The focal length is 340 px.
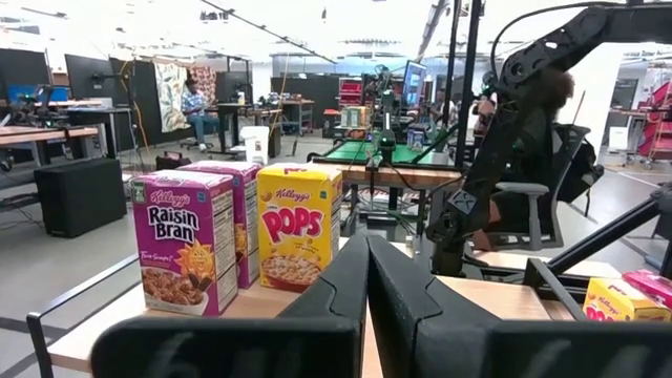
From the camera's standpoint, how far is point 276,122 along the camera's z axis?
16.527 ft

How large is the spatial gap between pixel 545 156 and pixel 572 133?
0.223 m

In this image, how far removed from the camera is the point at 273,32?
476.3cm

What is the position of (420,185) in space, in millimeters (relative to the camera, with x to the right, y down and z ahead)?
(379, -30, 1574)

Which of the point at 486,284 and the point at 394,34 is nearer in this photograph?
the point at 486,284

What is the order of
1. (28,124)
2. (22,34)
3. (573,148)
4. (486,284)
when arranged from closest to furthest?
(486,284)
(573,148)
(28,124)
(22,34)

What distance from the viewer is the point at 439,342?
5.0 centimetres

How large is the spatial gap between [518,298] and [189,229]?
32.4cm

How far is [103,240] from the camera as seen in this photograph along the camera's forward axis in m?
2.787

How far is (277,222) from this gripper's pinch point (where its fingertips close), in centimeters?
22.7

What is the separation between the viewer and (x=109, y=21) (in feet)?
14.715

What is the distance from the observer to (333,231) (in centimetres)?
32.6

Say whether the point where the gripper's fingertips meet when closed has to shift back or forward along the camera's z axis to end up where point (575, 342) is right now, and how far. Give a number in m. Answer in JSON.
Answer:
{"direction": "back", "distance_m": 0.074}

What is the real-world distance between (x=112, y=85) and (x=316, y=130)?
2.651 m

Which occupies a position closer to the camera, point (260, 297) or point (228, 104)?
point (260, 297)

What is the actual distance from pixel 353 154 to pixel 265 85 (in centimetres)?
358.4

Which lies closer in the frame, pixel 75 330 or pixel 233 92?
pixel 75 330

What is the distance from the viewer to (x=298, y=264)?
0.333 metres

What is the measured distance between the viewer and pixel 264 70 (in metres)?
4.964

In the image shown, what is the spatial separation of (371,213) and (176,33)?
158.76 inches

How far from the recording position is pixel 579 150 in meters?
1.761

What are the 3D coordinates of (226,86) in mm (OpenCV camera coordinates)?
(-1629, -1525, 4920)

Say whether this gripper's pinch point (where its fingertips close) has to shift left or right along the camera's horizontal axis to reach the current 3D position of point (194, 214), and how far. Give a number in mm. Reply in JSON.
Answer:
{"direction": "left", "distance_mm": 128}

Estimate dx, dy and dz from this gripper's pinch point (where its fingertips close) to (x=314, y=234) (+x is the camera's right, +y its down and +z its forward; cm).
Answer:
(-3.3, 2.1, 21.2)

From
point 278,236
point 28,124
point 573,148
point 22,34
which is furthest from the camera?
point 22,34

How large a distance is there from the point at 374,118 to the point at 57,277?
7.575 ft

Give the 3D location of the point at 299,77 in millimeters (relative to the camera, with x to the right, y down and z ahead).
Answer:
(-567, -1676, 4970)
